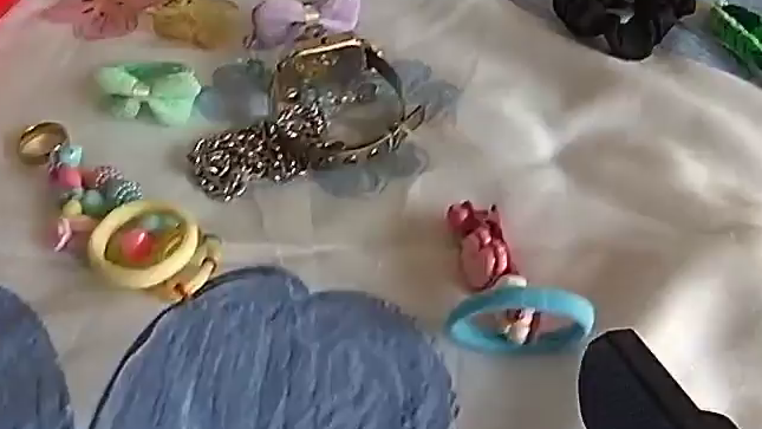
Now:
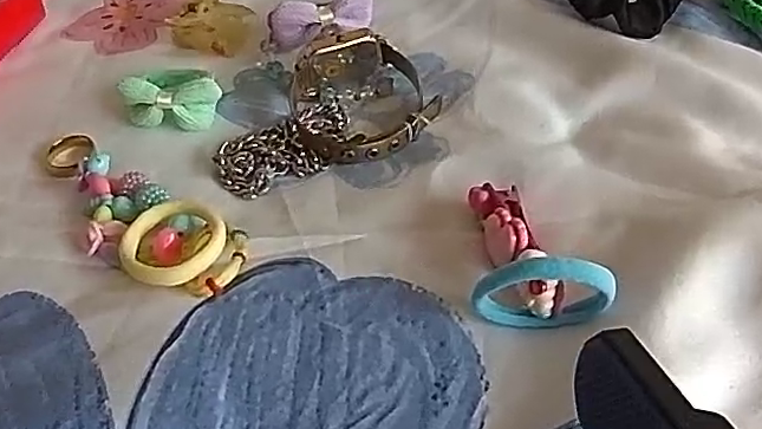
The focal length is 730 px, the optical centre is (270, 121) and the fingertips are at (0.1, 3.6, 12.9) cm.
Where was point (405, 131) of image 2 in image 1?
[386, 140]
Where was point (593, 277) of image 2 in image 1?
[570, 307]
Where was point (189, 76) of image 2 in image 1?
[168, 68]
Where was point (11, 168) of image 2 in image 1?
out of view
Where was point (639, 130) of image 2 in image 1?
[623, 156]
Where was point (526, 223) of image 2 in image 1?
[505, 246]
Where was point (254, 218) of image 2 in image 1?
[227, 221]
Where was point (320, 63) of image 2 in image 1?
[303, 64]
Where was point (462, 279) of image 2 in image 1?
[437, 299]
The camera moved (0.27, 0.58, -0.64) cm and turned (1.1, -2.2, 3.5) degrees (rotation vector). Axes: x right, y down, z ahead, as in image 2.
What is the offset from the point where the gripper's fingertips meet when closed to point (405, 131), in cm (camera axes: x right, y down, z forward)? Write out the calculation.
Same point in image 1: (386, 140)
Lens distortion: small
With the camera's turn undone = (386, 140) rotated by (-1.1, 2.2, -3.5) degrees = (416, 146)
Disparity in y = 146 − 131 = 15 px
Pixels from centre = 146 − 121 = 25 px
Depth = (focal length × move down − pixels from centre × move ahead) ÷ disparity = (730 × 0.58 − 25 × (-0.64)) ÷ 15 = (423.4 − (-16)) ÷ 15 = 439.4 ÷ 15 = 29.3 cm
Right of the camera = (x − centre x) × depth ÷ focal length = (405 − 270) × 29.3 ÷ 730 = 5.4 cm
Down from the camera = (y − centre y) × depth ÷ focal length = (131 − 121) × 29.3 ÷ 730 = 0.4 cm
From the fingertips = (right, down, depth) − fingertips = (5.4, 0.4, 29.3) − (0.1, 3.6, 12.9) = (5.3, -3.2, 16.4) cm
If I closed now, would that point be between the fingertips? no
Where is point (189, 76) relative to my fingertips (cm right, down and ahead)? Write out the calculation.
Same point in image 1: (168, 68)
Lens distortion: small
With the camera's turn undone = (168, 68) rotated by (-1.1, 2.2, -3.5) degrees = (194, 88)
Disparity in y = 88 − 76 = 12 px
Pixels from centre = 88 − 121 = -33 px
Depth = (focal length × move down − pixels from centre × move ahead) ÷ disparity = (730 × 0.58 − (-33) × (-0.64)) ÷ 12 = (423.4 − 21.12) ÷ 12 = 402.28 ÷ 12 = 33.5 cm
Right of the camera = (x − centre x) × depth ÷ focal length = (189 − 270) × 33.5 ÷ 730 = -3.7 cm
Down from the camera = (y − centre y) × depth ÷ focal length = (76 − 121) × 33.5 ÷ 730 = -2.1 cm
From the fingertips = (right, down, depth) − fingertips = (-3.7, -2.1, 33.5) − (0.1, 3.6, 12.9) = (-3.8, -5.7, 20.6) cm
If I closed now, would that point be between the fingertips? no
